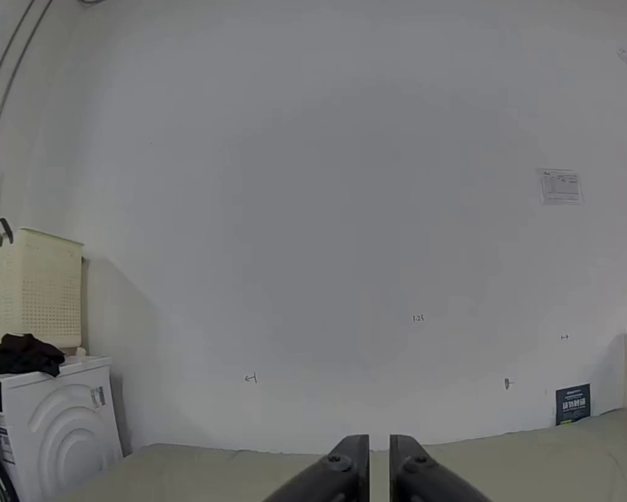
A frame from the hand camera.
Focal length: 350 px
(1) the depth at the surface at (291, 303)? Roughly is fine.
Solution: 132 cm
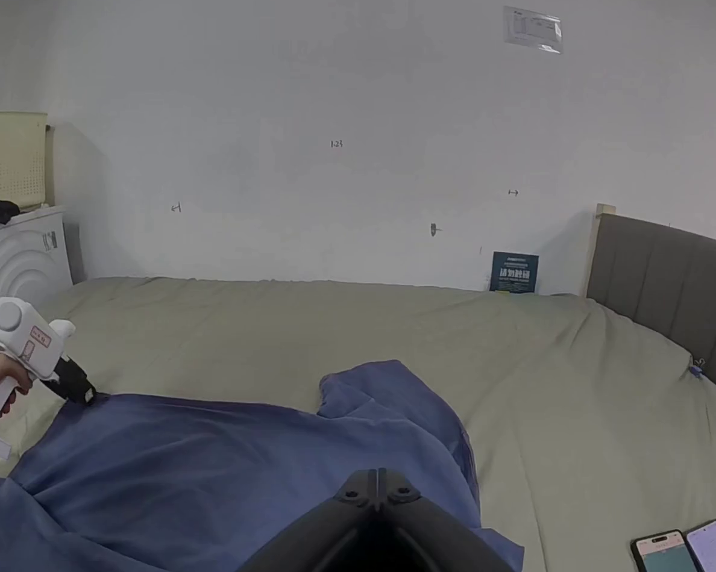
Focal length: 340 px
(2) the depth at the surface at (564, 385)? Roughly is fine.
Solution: 51 cm
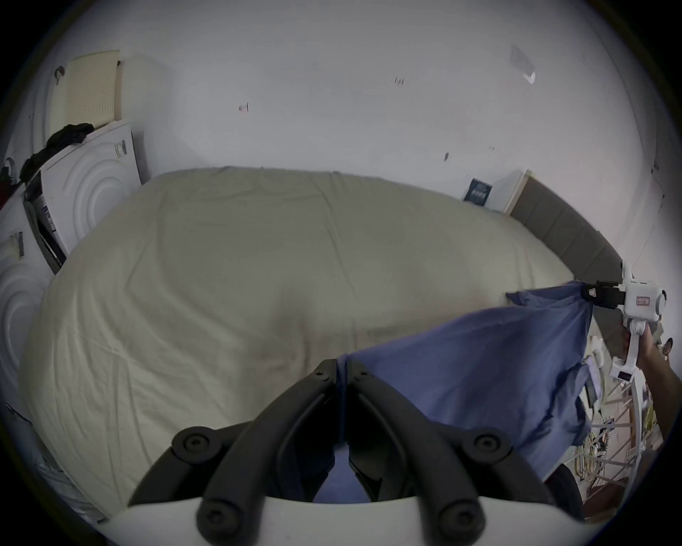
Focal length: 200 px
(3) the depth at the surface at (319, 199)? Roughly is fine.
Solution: 58 cm
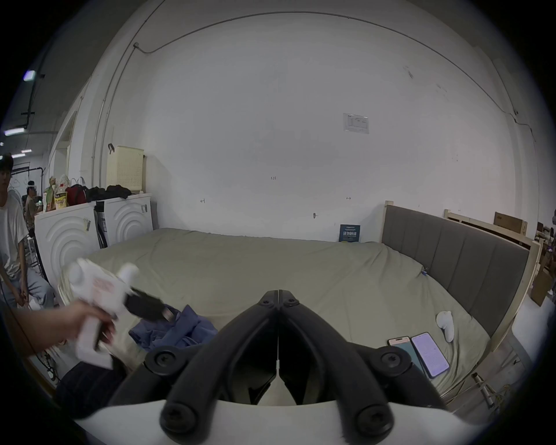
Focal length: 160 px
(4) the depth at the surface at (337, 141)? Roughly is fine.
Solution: 118 cm
